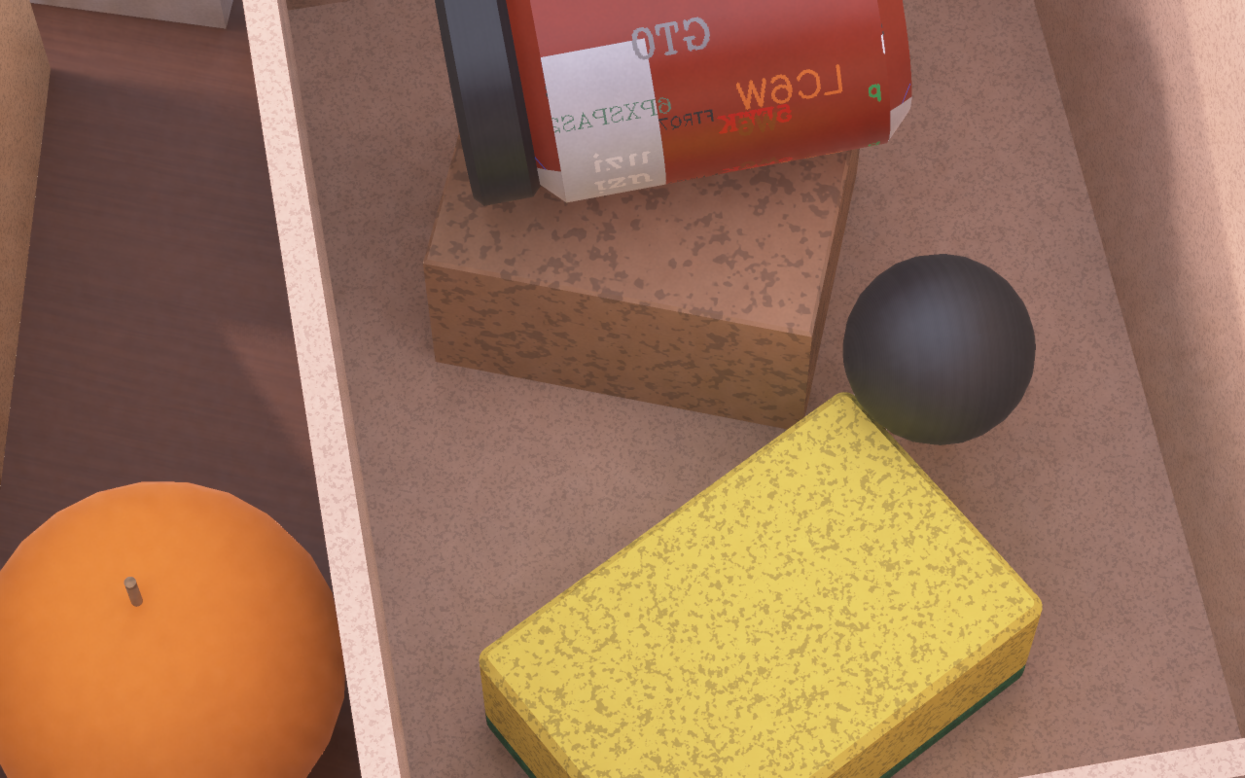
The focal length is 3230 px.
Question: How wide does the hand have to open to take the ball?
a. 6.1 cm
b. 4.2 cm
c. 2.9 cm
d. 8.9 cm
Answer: b

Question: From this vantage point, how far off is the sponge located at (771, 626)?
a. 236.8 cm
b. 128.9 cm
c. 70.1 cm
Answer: c

